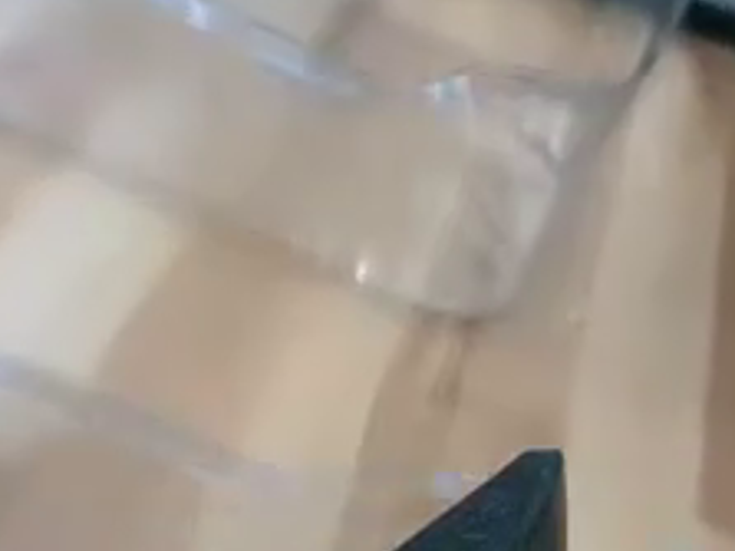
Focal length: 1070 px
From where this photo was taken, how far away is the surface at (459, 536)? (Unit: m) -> 0.085 metres, roughly.
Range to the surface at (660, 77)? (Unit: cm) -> Maybe 47.4 centimetres.
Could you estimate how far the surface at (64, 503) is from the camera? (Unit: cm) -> Around 28.9 centimetres.
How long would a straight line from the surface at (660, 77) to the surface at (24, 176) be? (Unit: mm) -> Somewhere around 266 millimetres.
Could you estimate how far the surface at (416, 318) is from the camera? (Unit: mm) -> 349 millimetres from the camera.
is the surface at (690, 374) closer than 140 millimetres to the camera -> no
